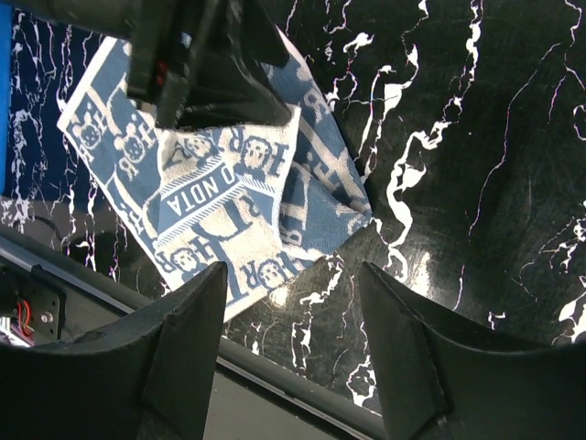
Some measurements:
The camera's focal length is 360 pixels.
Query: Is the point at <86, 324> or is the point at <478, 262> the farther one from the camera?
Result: The point at <86, 324> is the more distant one.
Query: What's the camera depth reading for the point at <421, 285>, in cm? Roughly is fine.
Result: Depth: 28 centimeters.
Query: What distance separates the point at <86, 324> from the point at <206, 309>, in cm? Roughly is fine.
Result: Best guess: 41 centimeters.
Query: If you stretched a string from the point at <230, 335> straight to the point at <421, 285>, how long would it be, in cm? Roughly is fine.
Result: It's about 19 centimeters.
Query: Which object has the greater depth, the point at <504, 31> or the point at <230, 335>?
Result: The point at <230, 335>, by depth.
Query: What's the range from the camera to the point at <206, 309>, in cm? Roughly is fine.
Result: Somewhere near 12 centimeters.
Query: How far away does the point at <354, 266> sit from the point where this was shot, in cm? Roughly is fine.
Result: Around 29 centimeters.
